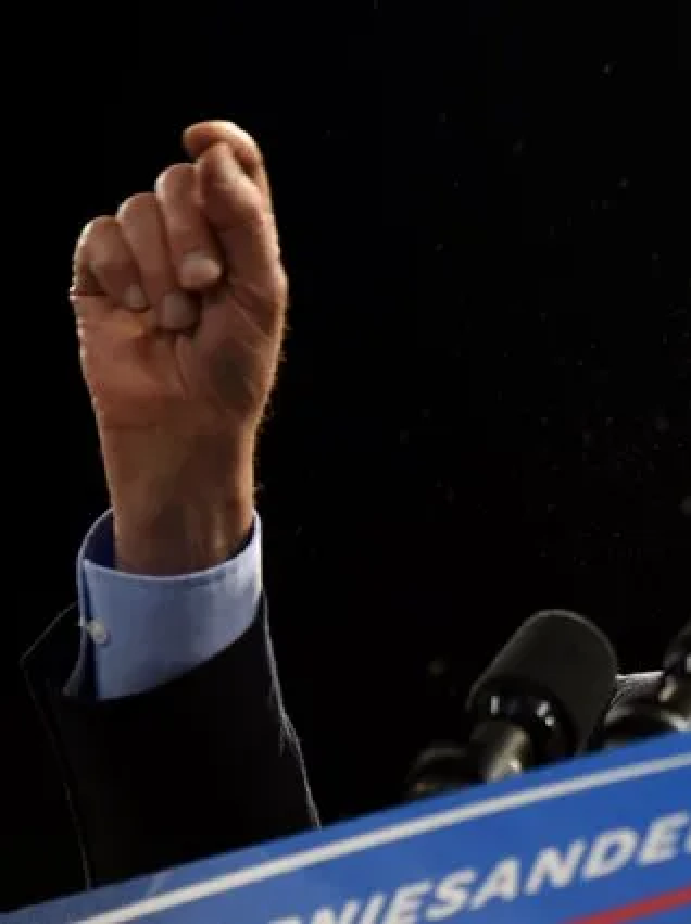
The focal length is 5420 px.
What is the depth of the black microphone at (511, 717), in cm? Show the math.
Edge pixels: (566, 610), (420, 800)
Actual span across the view ≈ 7.8 cm
Apparent span = √((566 − 420)² + (800 − 610)²) = 240 px
Depth = focal length × actual span ÷ apparent span = 5420 × 7.8 ÷ 240 = 176.2 cm
